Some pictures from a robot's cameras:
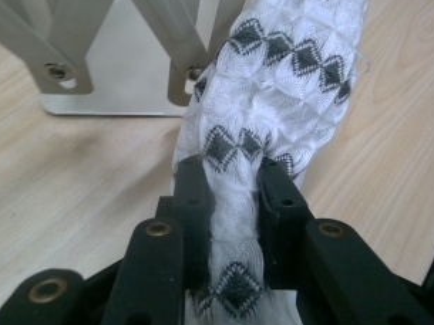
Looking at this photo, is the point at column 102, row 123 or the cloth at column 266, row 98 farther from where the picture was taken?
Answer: the point at column 102, row 123
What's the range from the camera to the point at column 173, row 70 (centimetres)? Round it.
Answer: 13 cm
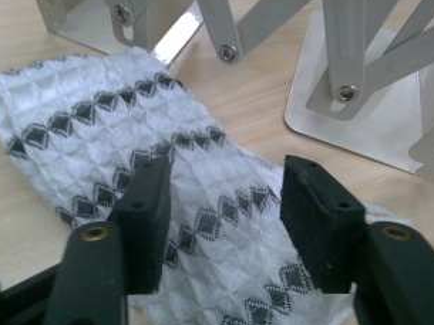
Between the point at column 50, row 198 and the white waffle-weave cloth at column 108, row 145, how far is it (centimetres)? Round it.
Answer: 3 cm
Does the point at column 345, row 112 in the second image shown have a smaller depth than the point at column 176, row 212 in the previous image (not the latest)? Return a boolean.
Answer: false
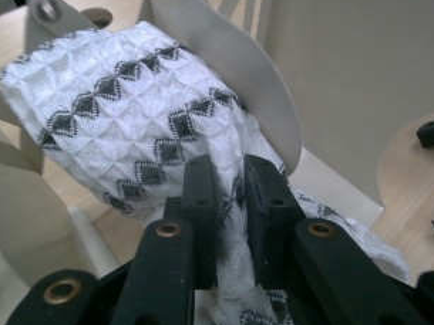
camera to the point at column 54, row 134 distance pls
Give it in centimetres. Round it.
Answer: 10 cm
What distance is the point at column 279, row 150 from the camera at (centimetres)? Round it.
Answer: 14 cm
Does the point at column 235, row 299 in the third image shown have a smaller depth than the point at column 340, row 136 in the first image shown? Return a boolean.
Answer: true
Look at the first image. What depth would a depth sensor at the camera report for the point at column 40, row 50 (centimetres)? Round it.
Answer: 11 cm
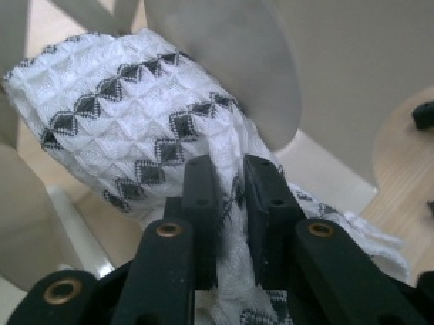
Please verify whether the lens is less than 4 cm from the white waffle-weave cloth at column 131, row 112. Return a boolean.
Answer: false
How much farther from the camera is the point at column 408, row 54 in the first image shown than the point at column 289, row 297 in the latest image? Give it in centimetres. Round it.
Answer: 15 cm
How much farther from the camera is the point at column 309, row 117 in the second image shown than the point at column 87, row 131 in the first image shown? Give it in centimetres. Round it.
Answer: 4 cm
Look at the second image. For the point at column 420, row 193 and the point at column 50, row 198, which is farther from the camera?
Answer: the point at column 420, row 193
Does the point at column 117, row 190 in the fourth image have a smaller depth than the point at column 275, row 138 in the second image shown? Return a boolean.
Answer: true
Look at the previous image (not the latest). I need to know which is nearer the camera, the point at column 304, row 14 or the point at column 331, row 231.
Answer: the point at column 331, row 231
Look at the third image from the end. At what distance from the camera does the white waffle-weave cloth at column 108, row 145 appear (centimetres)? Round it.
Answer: 12 cm
